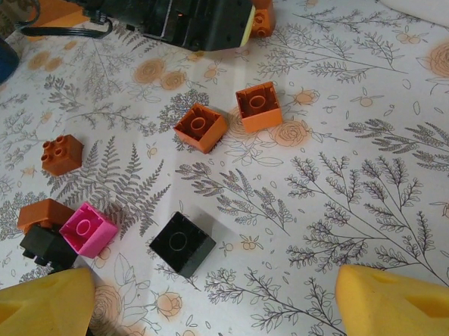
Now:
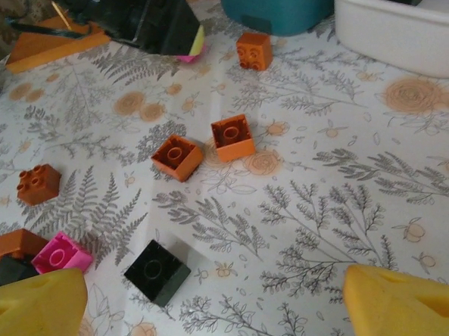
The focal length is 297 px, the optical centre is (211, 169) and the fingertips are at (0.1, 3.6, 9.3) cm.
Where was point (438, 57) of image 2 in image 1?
out of view
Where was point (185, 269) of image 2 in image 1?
[210, 242]
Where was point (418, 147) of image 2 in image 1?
out of view
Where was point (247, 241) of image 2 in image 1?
[273, 214]
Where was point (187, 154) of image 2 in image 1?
[211, 125]
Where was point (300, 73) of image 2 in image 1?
[332, 35]
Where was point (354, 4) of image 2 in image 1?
out of view
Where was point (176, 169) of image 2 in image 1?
[199, 140]
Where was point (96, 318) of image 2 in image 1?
[123, 286]
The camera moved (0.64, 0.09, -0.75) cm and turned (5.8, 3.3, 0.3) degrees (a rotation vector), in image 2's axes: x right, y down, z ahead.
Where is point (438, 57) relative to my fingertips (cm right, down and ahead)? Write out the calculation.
In image 1: out of view, so can't triangulate
Estimated depth ≈ 23.9 cm
Right of the camera ≈ 18.6 cm
Down from the camera ≈ -9.2 cm
From the fingertips = (right, down, depth) − fingertips = (18.6, -9.2, 23.9) − (0.1, 3.6, 9.3) = (18.5, -12.8, 14.6) cm
Between the fingers? no
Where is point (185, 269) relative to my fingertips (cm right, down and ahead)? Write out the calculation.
In image 1: (210, 242)
Lens distortion: small
Corrected for the turn = (210, 242) rotated by (-5.8, -3.3, -0.3) degrees = (193, 275)
Shift in x = 193 − 185 = 8 px, too small to triangulate
Estimated depth ≈ 20.7 cm
Right of the camera = (x − centre x) × depth / focal length = (185 − 211) × 20.7 / 297 = -1.8 cm
Down from the camera = (y − centre y) × depth / focal length = (269 − 169) × 20.7 / 297 = 7.0 cm
From the fingertips = (right, down, depth) − fingertips = (-1.8, 7.0, 20.7) − (0.1, 3.6, 9.3) = (-1.9, 3.4, 11.4) cm
Between the fingers? no
